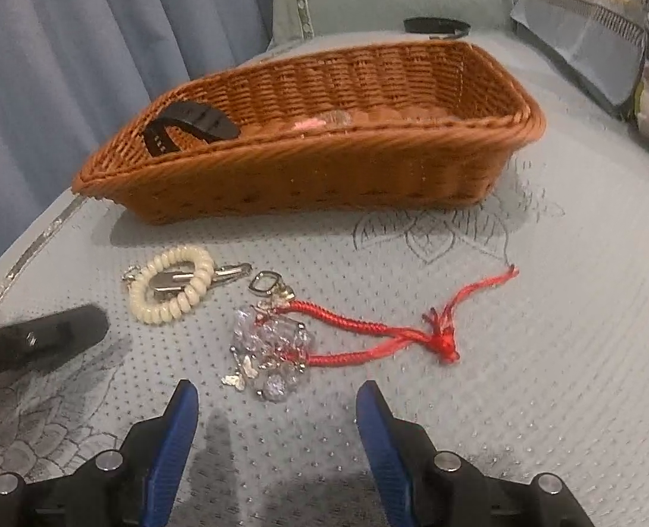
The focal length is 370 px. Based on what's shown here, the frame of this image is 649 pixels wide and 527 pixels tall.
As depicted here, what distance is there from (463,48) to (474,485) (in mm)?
297

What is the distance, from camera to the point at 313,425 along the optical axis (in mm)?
123

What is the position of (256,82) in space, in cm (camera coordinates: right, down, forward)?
(-5.8, -16.9, 30.7)

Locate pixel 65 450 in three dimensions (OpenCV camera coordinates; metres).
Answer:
(-0.122, 0.088, 0.125)

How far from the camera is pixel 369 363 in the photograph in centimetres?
13.8

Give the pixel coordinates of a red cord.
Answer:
[377,333]

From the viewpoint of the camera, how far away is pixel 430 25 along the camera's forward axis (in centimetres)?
79.5

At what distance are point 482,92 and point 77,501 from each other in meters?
0.276

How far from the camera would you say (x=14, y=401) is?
150 millimetres

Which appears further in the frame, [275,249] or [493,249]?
[275,249]

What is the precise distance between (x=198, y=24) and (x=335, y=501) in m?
0.986

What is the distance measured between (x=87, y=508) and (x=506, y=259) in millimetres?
185

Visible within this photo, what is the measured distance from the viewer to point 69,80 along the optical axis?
512mm

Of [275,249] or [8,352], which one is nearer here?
[8,352]

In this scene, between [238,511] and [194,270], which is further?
[194,270]

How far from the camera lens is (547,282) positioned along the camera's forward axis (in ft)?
0.497

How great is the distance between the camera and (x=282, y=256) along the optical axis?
0.632 ft

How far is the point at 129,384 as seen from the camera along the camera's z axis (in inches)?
5.84
